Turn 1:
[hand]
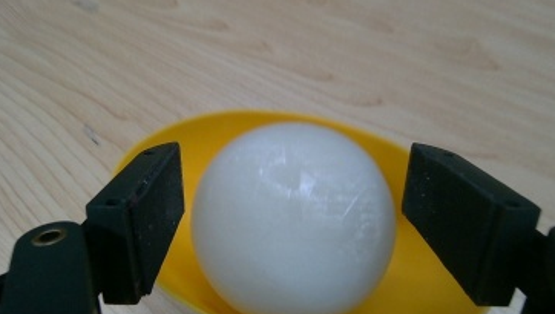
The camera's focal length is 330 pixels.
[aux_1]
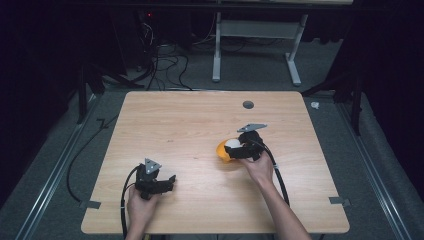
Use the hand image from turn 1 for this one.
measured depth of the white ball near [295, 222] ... 3 inches
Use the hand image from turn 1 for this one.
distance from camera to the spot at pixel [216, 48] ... 9 inches
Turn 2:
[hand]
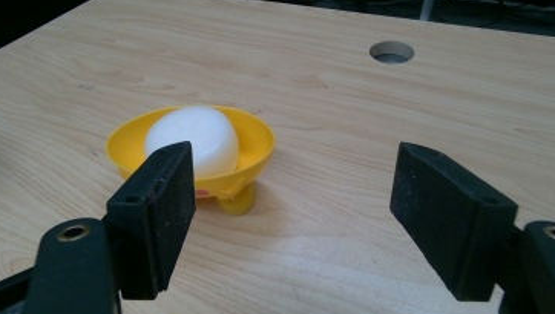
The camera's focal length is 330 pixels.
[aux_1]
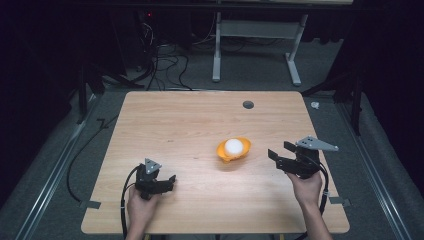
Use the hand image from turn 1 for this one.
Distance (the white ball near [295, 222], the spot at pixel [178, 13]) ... 9 inches
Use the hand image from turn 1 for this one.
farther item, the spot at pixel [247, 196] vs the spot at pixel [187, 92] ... the spot at pixel [187, 92]
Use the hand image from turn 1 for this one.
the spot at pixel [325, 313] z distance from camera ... 4 inches
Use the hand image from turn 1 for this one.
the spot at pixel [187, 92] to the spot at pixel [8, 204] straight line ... 5 inches
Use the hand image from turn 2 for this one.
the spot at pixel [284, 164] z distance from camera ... 11 inches
